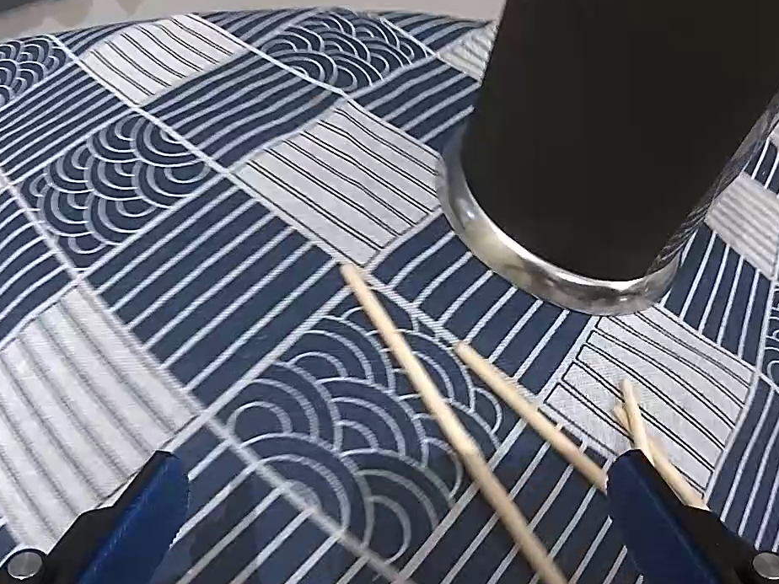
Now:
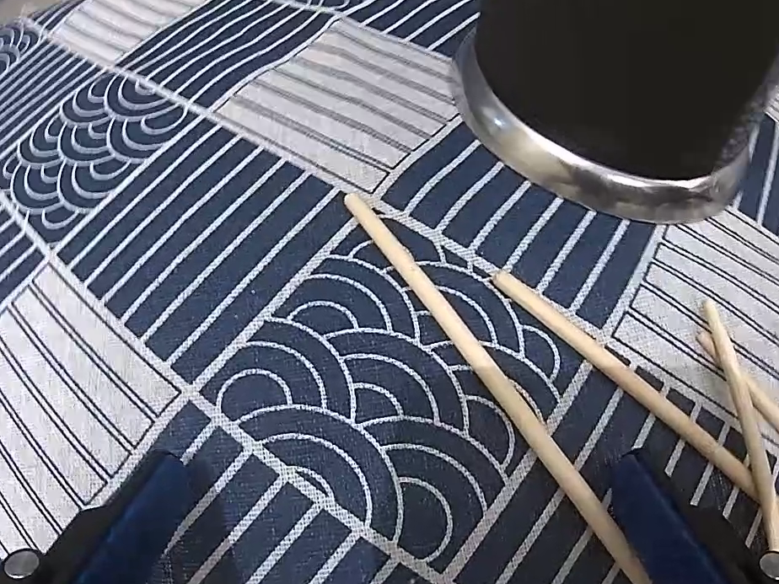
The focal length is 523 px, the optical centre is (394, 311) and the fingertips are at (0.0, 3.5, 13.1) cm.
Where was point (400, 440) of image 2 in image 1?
[372, 468]
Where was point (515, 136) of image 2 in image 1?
[483, 230]
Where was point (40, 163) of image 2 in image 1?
[69, 189]
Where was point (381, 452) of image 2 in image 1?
[356, 476]
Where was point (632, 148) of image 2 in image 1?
[579, 246]
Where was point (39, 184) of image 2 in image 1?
[68, 210]
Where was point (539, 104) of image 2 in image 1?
[507, 202]
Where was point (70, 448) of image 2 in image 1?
[92, 451]
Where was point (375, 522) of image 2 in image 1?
[349, 530]
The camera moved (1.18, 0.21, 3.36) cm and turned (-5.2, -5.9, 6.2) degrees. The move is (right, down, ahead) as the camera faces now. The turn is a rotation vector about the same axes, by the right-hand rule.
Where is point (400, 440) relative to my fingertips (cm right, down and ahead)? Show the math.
In image 1: (372, 468)
Lens distortion: small
Without the rotation = (372, 468) rotated by (5.2, 5.9, -6.2) degrees = (440, 416)
Shift in x = 440 - 400 = 40 px
Pixels from centre = 440 - 394 = 46 px
Depth = (focal length * move right - pixels from centre * move ahead) / shift = (523 * 1.18 - 46 * 3.36) / 40 = (617.14 - 154.56) / 40 = 462.58 / 40 = 11.6 cm
Right of the camera = (x - centre x) * depth / focal length = (400 - 394) * 11.6 / 523 = 0.1 cm
Down from the camera = (y - centre y) * depth / focal length = (440 - 311) * 11.6 / 523 = 2.9 cm
From the fingertips = (right, down, depth) - fingertips = (0.1, 2.9, 11.6) - (0.0, 3.5, 13.1) = (0.1, -0.6, -1.5) cm
Between the fingers? yes
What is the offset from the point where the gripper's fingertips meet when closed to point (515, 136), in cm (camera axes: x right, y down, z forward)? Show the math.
In image 1: (483, 230)
Lens distortion: too large to triangulate
Depth: about 14.8 cm
Right of the camera: about 3.6 cm
Down from the camera: about -5.2 cm
From the fingertips = (right, down, depth) - fingertips = (3.6, -5.2, 14.8) - (0.0, 3.5, 13.1) = (3.6, -8.7, 1.7) cm
Between the fingers? no
